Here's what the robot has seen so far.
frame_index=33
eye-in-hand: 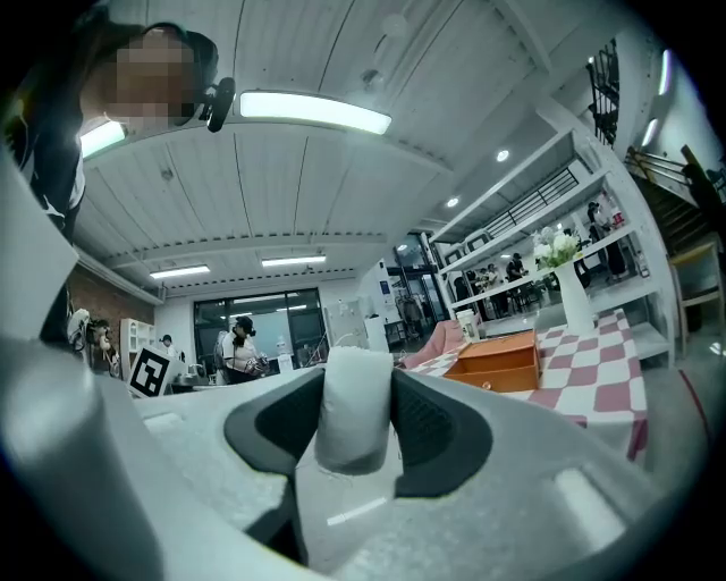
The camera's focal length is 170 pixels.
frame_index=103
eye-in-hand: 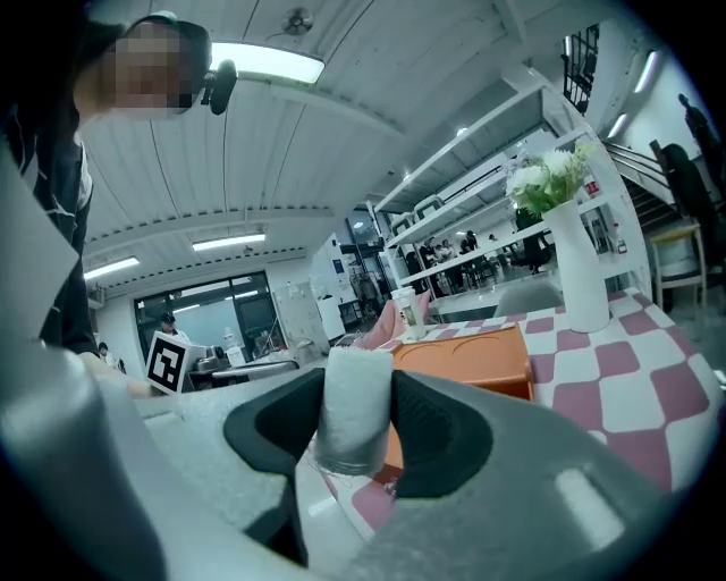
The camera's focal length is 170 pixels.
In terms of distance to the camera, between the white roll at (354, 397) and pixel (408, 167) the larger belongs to pixel (408, 167).
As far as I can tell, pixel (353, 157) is 2.14 m from the camera.
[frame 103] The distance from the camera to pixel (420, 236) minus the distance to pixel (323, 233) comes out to -2.14 m.
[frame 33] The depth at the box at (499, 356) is 0.39 m.
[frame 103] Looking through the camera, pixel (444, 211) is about 1.26 m away.
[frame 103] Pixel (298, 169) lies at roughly 2.04 m from the camera.
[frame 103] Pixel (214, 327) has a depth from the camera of 3.38 m.
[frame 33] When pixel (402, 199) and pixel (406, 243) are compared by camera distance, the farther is pixel (406, 243).
